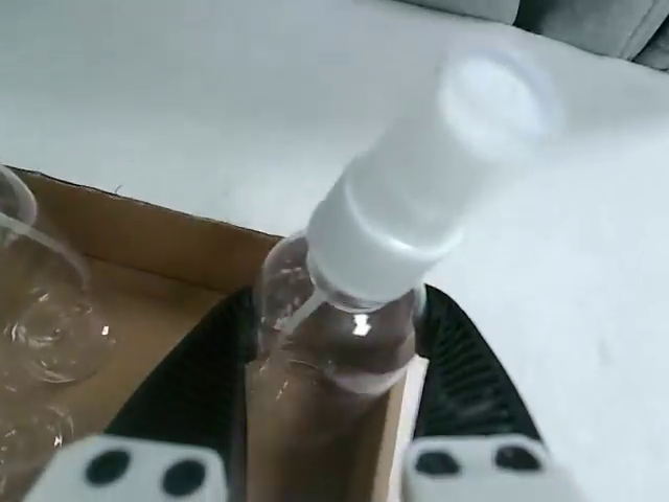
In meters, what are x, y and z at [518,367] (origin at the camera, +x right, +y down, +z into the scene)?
(0.075, 0.050, 0.203)

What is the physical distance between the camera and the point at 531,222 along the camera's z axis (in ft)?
0.800

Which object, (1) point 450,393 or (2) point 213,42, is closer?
(1) point 450,393

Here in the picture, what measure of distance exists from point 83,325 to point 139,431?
12.9cm

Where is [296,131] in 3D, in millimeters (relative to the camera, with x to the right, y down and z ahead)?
(-27, -67, 263)

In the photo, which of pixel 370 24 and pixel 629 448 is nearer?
pixel 629 448

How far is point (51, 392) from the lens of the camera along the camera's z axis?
7.00 inches

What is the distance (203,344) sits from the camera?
0.109 m

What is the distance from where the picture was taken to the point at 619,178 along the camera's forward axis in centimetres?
26.4

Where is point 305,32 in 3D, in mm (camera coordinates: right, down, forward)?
(-25, -141, 306)

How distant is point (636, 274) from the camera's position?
232 mm

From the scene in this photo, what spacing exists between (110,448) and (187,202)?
0.172 metres

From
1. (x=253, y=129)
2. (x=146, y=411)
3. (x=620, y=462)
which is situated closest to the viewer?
(x=146, y=411)

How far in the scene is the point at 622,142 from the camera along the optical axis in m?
0.279

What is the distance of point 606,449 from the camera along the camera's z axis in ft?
0.620

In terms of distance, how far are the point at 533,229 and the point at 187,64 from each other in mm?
220

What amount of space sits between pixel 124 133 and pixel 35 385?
136mm

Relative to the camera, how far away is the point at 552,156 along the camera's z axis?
26.9 centimetres

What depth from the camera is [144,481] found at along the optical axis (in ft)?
0.229

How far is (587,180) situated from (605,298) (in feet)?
0.240

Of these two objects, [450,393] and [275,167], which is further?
[275,167]

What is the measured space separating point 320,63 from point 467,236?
0.146 metres

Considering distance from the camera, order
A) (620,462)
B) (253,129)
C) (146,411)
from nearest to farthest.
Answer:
(146,411) → (620,462) → (253,129)
